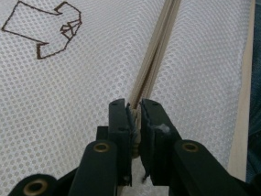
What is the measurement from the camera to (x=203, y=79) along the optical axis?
0.156 meters

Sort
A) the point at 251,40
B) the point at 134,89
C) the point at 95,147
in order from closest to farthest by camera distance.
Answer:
the point at 95,147, the point at 134,89, the point at 251,40

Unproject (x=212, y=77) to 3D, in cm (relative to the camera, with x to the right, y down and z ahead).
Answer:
(6.3, -1.6, 15.9)

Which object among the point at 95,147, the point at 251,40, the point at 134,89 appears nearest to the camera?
the point at 95,147

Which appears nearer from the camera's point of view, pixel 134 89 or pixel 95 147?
pixel 95 147

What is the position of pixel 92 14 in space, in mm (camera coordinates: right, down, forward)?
(-35, -77, 181)

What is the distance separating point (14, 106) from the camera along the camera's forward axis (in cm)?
14.0

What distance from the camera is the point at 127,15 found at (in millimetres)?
180

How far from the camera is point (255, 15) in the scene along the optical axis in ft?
0.803

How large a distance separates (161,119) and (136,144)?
0.018 metres

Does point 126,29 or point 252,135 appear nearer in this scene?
point 126,29

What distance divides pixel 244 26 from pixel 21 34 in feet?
0.646

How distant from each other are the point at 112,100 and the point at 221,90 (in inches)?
3.39

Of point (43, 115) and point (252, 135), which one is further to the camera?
point (252, 135)

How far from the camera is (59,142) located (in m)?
0.134

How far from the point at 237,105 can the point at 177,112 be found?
0.053 metres

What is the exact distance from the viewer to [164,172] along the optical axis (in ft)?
0.259

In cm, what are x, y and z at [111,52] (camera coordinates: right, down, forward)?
(-1.6, -3.7, 16.2)

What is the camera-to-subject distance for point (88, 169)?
0.060m

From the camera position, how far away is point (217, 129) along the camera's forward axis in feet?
0.480

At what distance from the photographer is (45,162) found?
12.2cm

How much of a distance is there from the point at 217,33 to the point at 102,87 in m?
0.109

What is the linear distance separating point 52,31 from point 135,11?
0.250 feet
